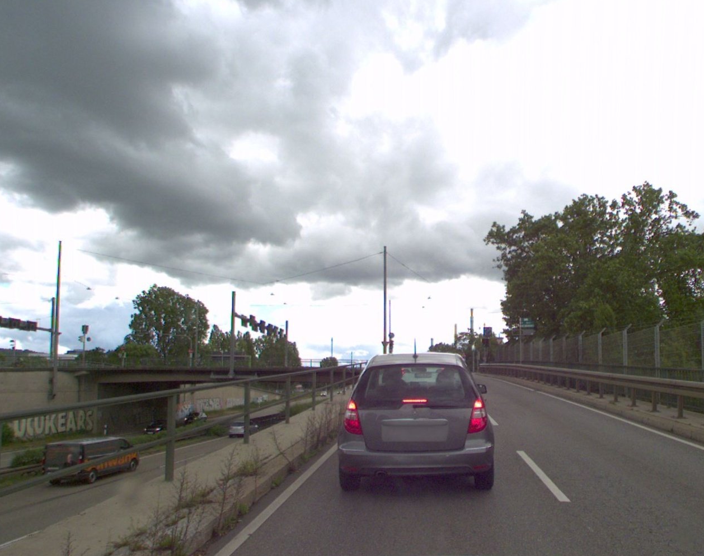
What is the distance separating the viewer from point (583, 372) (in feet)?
56.3

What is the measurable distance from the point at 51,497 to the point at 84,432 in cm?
3723

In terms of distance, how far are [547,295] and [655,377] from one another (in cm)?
2871

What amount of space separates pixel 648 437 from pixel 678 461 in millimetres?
2375

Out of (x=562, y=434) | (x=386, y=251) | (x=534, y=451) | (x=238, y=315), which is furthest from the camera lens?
(x=238, y=315)

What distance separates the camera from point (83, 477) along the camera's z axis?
82.7 feet

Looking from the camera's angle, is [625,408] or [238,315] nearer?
[625,408]

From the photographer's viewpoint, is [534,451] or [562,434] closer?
[534,451]

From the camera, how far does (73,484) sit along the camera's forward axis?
24.7 metres

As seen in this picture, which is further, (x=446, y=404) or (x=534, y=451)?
(x=534, y=451)

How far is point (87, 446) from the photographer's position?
26.2 m

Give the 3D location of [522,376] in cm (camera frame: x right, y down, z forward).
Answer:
(966, 535, 2869)

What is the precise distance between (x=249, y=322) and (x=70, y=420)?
63.8 feet

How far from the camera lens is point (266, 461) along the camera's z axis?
22.9ft

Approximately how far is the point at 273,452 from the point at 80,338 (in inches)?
2212

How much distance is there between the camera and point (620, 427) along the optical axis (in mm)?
10152

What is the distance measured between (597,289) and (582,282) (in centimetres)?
839

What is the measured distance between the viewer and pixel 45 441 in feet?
165

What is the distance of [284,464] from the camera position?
22.4ft

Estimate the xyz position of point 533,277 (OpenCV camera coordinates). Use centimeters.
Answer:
(1277, -7, 3650)

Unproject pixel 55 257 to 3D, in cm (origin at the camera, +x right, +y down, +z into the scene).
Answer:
(-2655, -142, 5537)

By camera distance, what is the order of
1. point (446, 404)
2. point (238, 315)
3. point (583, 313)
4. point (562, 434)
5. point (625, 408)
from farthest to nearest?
1. point (238, 315)
2. point (583, 313)
3. point (625, 408)
4. point (562, 434)
5. point (446, 404)

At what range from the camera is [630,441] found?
27.7 feet
